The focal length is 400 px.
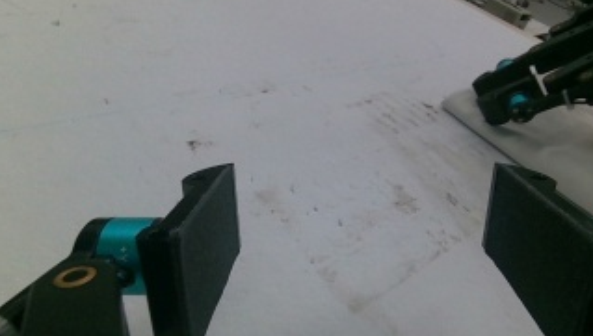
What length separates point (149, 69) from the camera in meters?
0.268

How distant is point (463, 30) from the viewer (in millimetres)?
479

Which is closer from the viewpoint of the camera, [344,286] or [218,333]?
[218,333]

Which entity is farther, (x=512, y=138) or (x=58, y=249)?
(x=512, y=138)

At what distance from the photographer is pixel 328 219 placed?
0.641 feet

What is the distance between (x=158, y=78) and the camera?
0.862 feet

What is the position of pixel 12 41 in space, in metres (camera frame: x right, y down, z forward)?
(-0.173, -0.077, 0.263)

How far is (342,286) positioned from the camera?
0.167 metres

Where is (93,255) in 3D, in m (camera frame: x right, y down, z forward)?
(-0.039, 0.017, 0.081)

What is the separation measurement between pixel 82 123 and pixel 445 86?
10.76 inches

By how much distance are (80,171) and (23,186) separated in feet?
0.073

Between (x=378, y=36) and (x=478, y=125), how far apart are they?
0.520 feet

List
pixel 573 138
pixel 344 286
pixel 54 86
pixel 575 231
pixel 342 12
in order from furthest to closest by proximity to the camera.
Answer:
pixel 342 12, pixel 573 138, pixel 54 86, pixel 344 286, pixel 575 231

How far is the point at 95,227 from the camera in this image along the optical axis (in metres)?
0.085

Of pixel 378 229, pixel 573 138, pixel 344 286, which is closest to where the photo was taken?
pixel 344 286

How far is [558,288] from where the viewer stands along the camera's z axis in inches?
2.94

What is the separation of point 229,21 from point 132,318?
0.278 m

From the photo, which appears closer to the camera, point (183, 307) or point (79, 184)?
point (183, 307)

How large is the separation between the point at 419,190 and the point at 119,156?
0.519 ft

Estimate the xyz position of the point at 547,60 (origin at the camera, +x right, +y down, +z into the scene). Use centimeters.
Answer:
(17.7, -7.6, 27.4)

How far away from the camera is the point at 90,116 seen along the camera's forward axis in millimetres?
222

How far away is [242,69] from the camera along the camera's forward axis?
0.959 ft

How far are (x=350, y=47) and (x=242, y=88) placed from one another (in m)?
0.136
